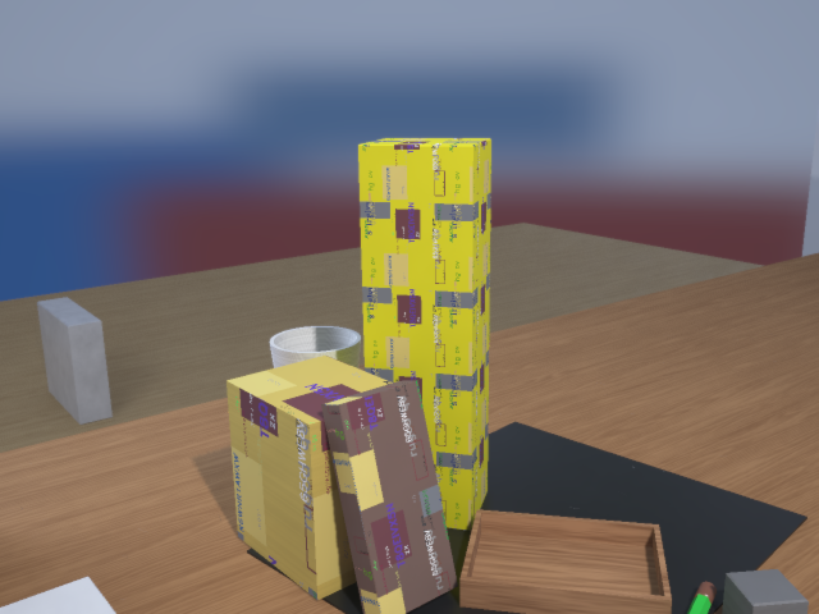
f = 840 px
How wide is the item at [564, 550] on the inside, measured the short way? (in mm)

Approximately 75 mm

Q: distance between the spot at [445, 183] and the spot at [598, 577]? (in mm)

Approximately 254 mm

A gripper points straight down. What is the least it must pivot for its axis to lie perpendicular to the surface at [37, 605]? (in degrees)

Approximately 0°

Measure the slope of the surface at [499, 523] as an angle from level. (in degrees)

Approximately 90°

